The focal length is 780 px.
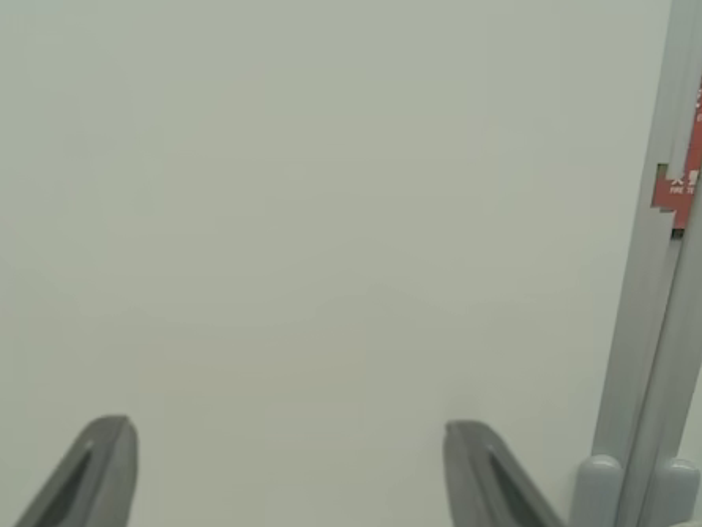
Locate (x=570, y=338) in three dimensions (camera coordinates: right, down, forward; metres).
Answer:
(0.193, 0.068, 0.706)

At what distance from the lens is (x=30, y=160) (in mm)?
684

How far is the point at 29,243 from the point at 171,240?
13.7 cm

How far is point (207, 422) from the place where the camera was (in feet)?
2.431

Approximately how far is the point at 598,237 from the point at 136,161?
0.401 metres

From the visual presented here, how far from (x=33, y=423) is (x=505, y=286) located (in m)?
0.482

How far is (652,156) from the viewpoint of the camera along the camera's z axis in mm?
667

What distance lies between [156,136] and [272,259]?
146mm

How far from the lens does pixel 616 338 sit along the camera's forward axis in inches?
27.75

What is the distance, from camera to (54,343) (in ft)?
2.385

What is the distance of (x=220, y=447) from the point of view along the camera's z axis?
74.8cm

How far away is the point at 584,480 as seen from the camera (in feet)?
2.386

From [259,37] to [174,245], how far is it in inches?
7.53

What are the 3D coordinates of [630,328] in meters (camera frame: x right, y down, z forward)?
(0.243, 0.060, 0.704)

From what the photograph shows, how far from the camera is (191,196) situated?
687mm

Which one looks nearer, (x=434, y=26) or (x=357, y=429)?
(x=434, y=26)

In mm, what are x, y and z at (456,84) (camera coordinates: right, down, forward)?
(83, -141, 658)

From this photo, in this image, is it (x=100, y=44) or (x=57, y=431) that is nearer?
(x=100, y=44)

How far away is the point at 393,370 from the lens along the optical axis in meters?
0.720

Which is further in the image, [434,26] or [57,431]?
[57,431]

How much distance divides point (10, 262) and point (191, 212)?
0.609ft
